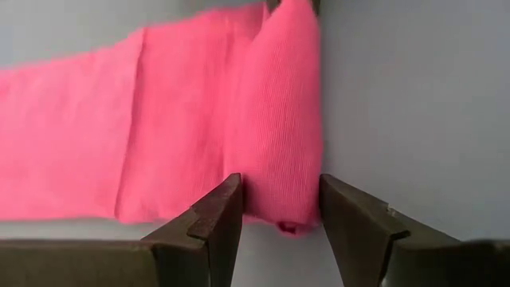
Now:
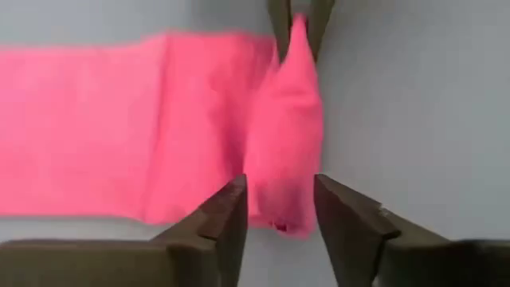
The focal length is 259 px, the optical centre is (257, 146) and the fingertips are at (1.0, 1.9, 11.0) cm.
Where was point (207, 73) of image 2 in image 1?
[184, 62]
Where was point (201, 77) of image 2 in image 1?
[178, 68]
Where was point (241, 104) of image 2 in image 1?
[223, 92]
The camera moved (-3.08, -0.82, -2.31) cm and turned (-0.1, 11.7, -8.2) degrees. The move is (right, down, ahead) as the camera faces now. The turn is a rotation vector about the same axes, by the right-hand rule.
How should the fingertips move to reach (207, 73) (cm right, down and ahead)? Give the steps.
Same point in image 1: (184, 62)
Lens distortion: small
Without the rotation = (184, 62) rotated by (0.1, -11.7, 8.2) degrees = (137, 41)
Parallax in x = 137 - 207 = -70 px
Pixels from centre = 137 - 257 = -120 px
Depth = (focal length * move right - pixels from centre * move ahead) / parallax = (259 * (-3.08) - (-120) * (-2.31)) / (-70) = (-797.72 - 277.2) / (-70) = -1074.92 / (-70) = 15.4 cm
Right of the camera = (x - centre x) * depth / focal length = (207 - 257) * 15.4 / 259 = -3.0 cm
Down from the camera = (y - centre y) * depth / focal length = (73 - 146) * 15.4 / 259 = -4.3 cm
From the fingertips = (right, down, depth) - fingertips = (-3.0, -4.3, 15.4) - (1.0, 1.9, 11.0) = (-4.0, -6.2, 4.4) cm
Between the fingers? no
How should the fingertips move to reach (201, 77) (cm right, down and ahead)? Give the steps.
Same point in image 1: (178, 68)
Lens distortion: small
Without the rotation = (178, 68) rotated by (0.1, -11.7, 8.2) degrees = (129, 46)
Parallax in x = 129 - 201 = -72 px
Pixels from centre = 129 - 257 = -128 px
Depth = (focal length * move right - pixels from centre * move ahead) / parallax = (259 * (-3.08) - (-128) * (-2.31)) / (-72) = (-797.72 - 295.68) / (-72) = -1093.4 / (-72) = 15.2 cm
Right of the camera = (x - centre x) * depth / focal length = (201 - 257) * 15.2 / 259 = -3.3 cm
Down from the camera = (y - centre y) * depth / focal length = (77 - 146) * 15.2 / 259 = -4.0 cm
From the fingertips = (right, down, depth) - fingertips = (-3.3, -4.0, 15.2) - (1.0, 1.9, 11.0) = (-4.3, -5.9, 4.2) cm
Between the fingers? no
